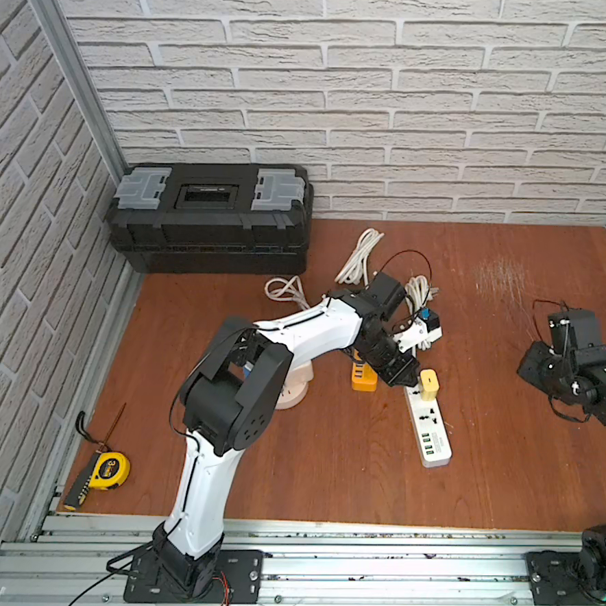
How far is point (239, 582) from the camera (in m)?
0.75
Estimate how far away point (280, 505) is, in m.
0.82
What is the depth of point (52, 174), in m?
0.90
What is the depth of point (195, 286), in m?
1.11
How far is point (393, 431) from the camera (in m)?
0.91
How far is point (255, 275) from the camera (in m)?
1.12
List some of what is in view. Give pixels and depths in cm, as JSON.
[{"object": "yellow tape measure", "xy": [105, 470], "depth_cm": 83.5}, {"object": "black plastic toolbox", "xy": [162, 218], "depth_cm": 100.5}]
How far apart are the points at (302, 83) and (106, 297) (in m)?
0.63
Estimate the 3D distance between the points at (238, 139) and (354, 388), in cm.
58.9
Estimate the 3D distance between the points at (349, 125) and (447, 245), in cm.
36.8
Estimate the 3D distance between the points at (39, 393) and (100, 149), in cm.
51.2
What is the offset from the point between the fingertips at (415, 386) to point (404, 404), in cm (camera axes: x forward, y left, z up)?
0.8, 1.8, -3.7
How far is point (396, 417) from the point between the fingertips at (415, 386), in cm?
6.8
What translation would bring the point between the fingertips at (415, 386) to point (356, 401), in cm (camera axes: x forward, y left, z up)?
1.8, 10.9, -3.3
